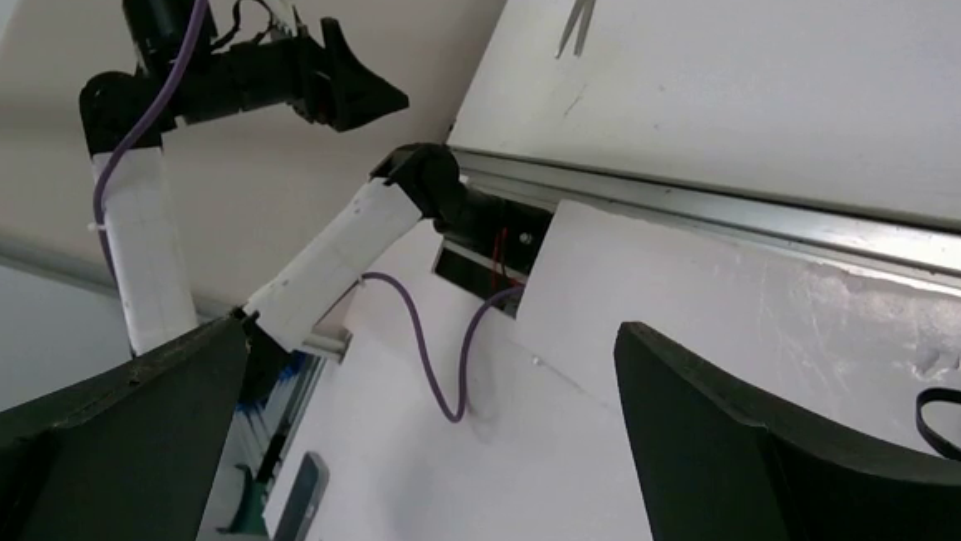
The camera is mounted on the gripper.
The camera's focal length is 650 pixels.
the thin grey metal strip located at <938, 253> sideways correction: right by 11 inches
the thin grey metal strip located at <938, 253> approach depth from fingertips: 6 inches
